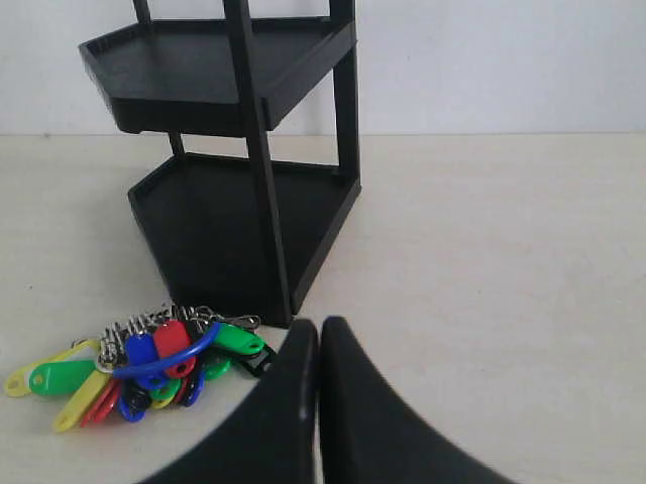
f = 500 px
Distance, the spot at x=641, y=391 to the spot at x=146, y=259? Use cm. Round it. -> 41
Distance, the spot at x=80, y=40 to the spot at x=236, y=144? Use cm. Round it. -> 26
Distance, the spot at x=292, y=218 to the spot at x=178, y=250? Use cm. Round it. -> 11
